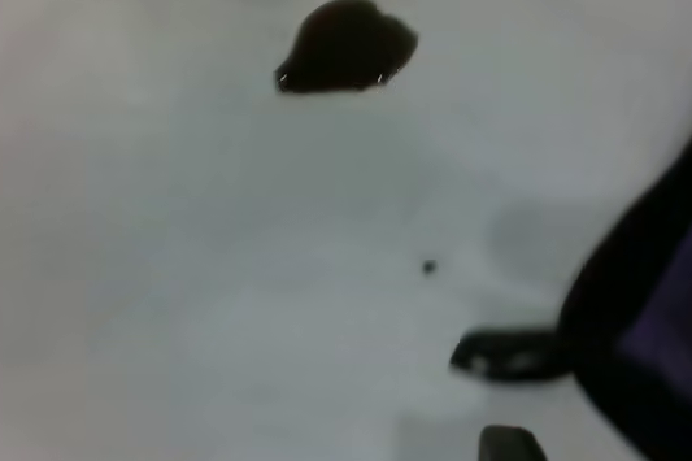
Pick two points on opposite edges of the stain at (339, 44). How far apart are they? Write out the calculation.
Physical size ~ 4.4 cm
Edges: (293, 47), (416, 40)
Size in pixels = sqrt((416 - 293)**2 + (47 - 40)**2) = 123 px
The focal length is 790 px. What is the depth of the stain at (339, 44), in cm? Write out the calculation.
Depth = focal length * physical size / size in pixels = 790 * 4.4 / 123 = 28.3 cm
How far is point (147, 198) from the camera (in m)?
0.289
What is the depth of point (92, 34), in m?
0.297
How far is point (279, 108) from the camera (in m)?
0.282
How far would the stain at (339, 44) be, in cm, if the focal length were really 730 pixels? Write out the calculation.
Depth = focal length * physical size / size in pixels = 730 * 4.4 / 123 = 26.1 cm
